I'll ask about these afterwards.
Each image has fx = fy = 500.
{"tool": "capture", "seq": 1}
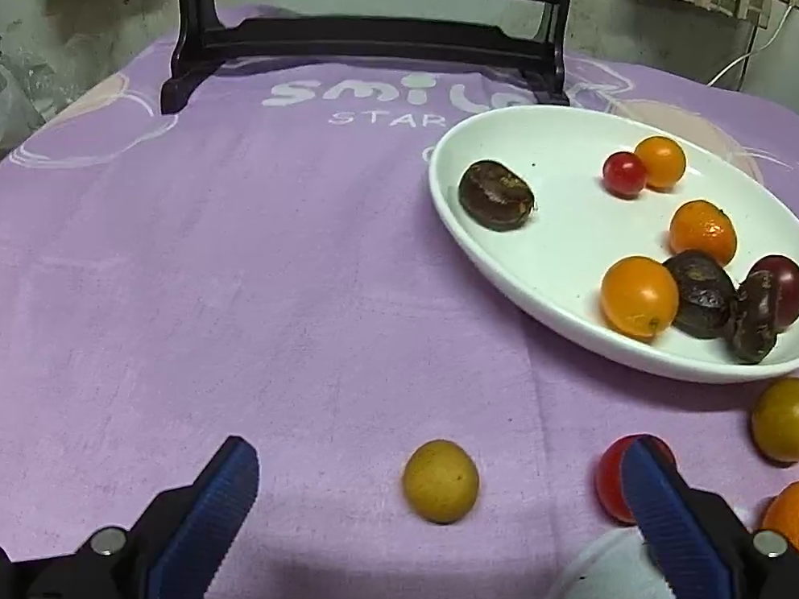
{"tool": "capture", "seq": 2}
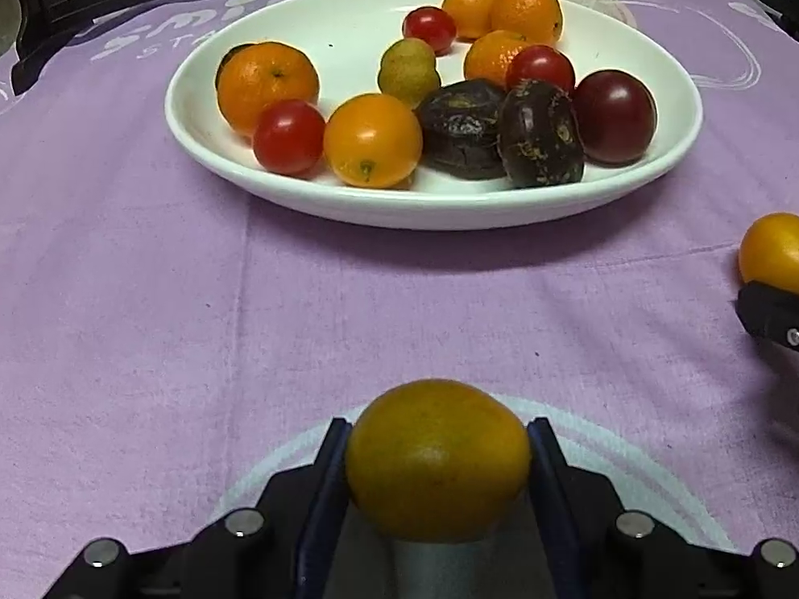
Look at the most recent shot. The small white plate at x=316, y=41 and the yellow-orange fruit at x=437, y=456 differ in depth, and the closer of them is the yellow-orange fruit.
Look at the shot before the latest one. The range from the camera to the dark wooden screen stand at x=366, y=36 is 0.407 meters.
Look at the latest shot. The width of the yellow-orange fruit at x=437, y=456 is 0.038 meters.
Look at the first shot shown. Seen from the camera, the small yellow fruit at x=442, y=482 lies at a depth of 0.146 meters.
